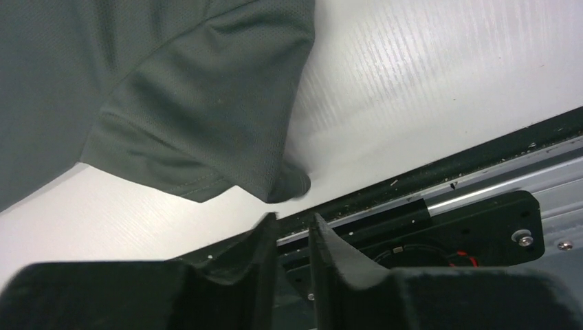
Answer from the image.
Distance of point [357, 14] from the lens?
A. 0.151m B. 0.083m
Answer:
A
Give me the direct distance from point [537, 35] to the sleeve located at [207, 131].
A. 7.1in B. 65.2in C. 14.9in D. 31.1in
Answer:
A
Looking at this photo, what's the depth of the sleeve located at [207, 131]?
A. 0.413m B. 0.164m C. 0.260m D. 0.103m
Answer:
B
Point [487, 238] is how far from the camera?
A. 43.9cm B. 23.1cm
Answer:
B
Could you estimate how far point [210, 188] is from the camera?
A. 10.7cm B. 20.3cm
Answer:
B
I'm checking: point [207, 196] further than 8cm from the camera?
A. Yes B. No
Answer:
A
